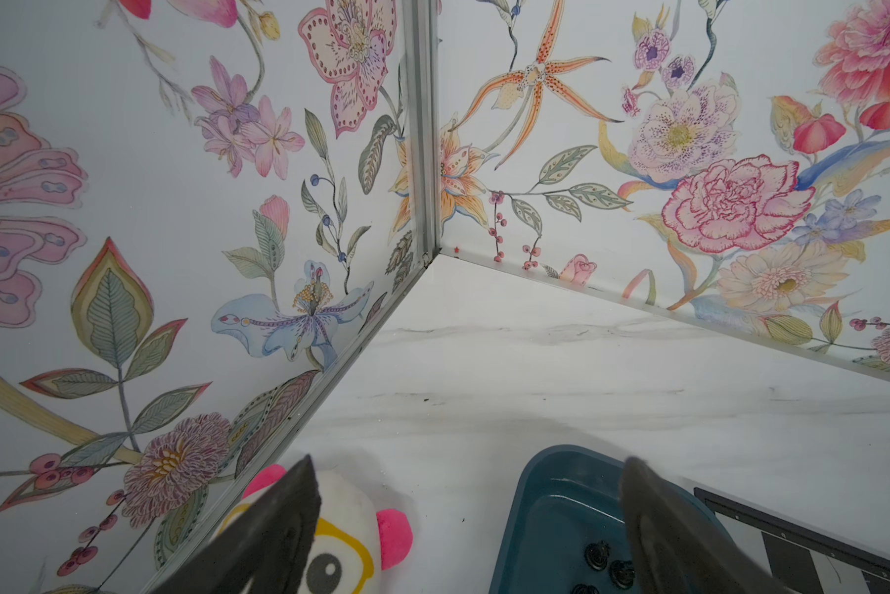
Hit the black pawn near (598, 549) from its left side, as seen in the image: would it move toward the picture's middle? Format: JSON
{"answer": "no"}
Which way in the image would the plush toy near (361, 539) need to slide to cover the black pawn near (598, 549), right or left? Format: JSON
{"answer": "right"}
